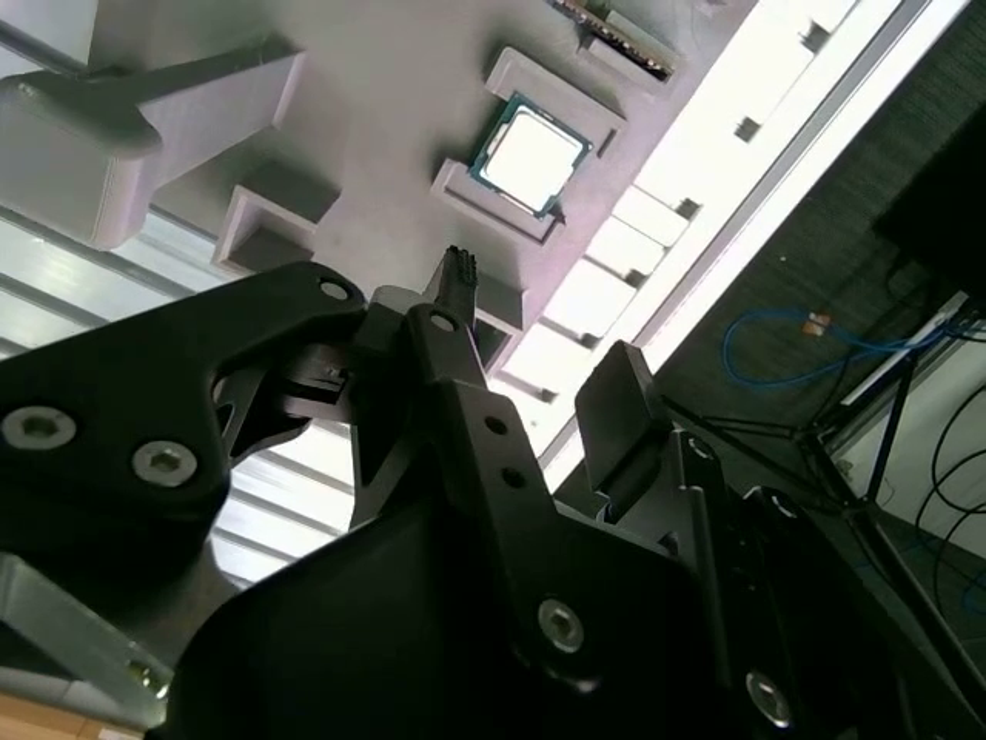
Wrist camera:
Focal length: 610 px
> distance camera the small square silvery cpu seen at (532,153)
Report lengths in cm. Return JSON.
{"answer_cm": 24.5}
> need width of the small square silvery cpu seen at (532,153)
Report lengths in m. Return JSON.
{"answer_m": 0.036}
